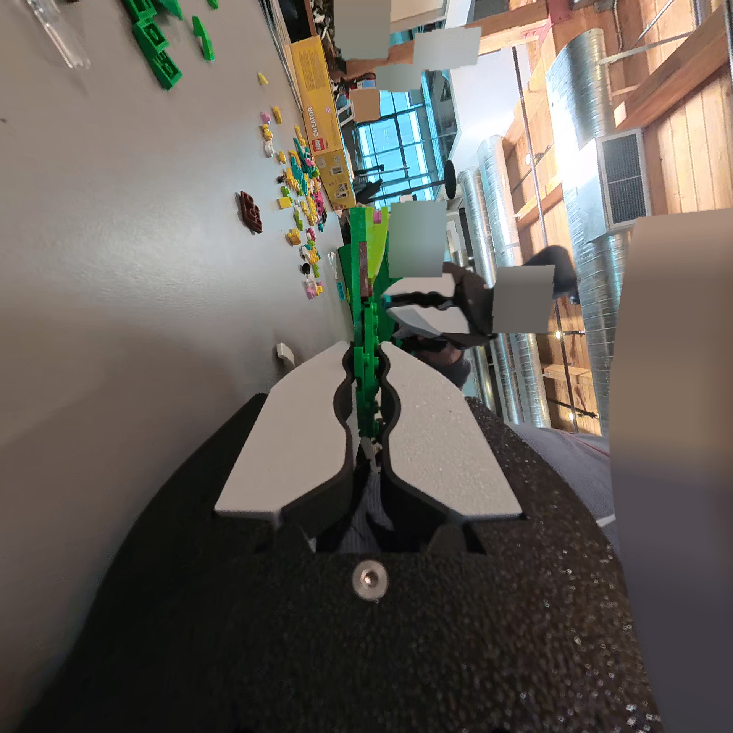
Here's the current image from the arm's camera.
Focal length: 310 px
How far is the point at (589,371) away from the point at (588,4) (centimeters)? 369.6 centimetres.
how far apart the point at (184,326) and the point at (388,392)
Use centimeters. 6.8 centimetres.
I want to know how far the point at (388,392) is from the camera. Use centimeters. 9.8 centimetres.
Please report the distance between the lens and the point at (184,326). Use centimeters. 9.8 centimetres.
What's the distance to the point at (130,386) from the camera position (centimeters)? 7.3 centimetres.
How far off is the point at (284,52) from whoever took this picture (centimeters)? 44.3 centimetres.
